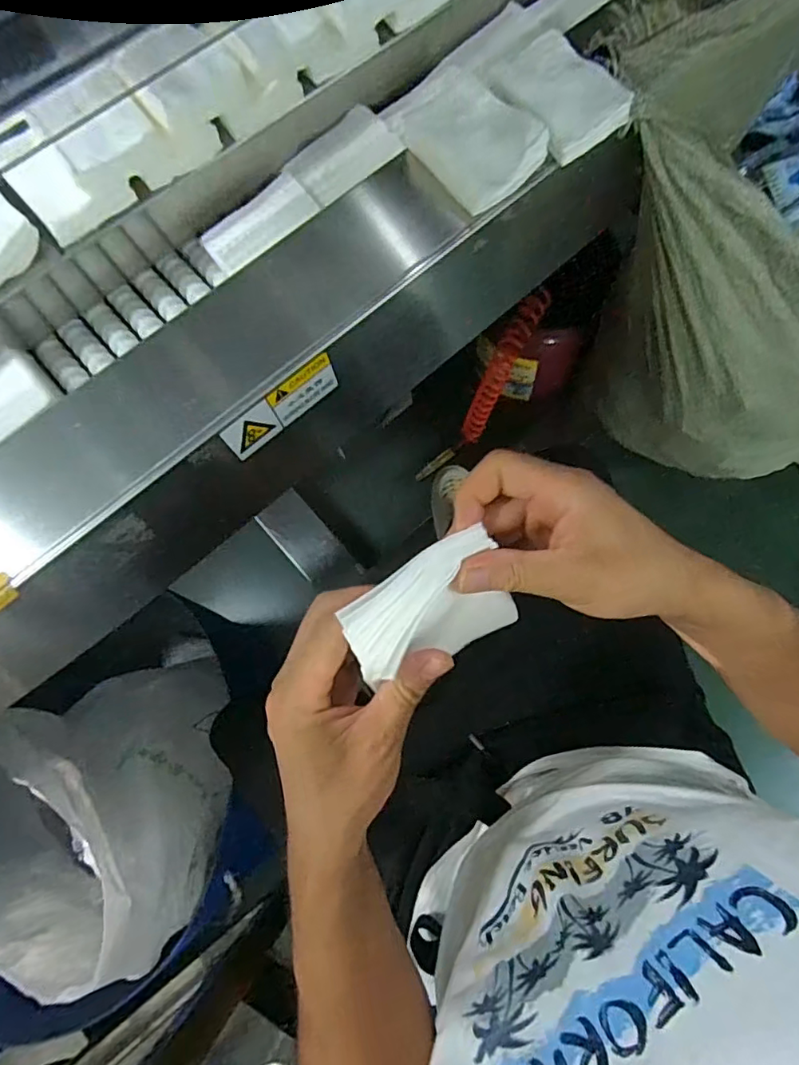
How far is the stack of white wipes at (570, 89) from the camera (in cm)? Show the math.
Edges: (524, 48), (604, 141)
Real size: about 10.1 cm
Size in the image = sqrt((604 - 524)^2 + (141 - 48)^2) = 123 px
Focal length: about 550 px
Distance = focal length * real size / size in the image = 550 * 10.1 / 123 = 45.2 cm
